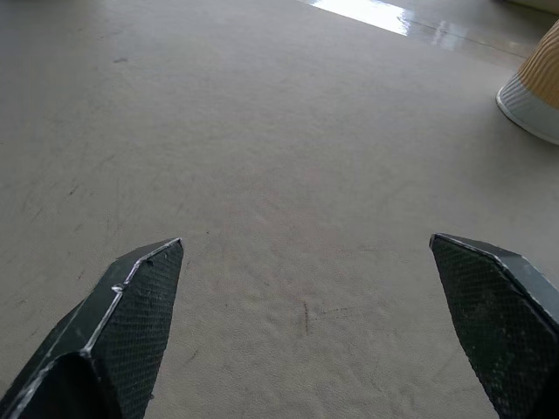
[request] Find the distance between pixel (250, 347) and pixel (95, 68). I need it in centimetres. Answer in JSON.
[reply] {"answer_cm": 20.0}
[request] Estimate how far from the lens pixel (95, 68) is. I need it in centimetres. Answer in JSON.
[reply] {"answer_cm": 21.9}
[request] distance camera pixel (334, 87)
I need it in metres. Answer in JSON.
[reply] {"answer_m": 0.233}
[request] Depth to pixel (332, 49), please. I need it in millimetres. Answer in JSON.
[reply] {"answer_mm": 269}
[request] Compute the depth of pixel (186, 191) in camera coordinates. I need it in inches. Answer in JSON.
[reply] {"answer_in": 6.4}
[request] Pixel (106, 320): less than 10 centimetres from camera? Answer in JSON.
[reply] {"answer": true}
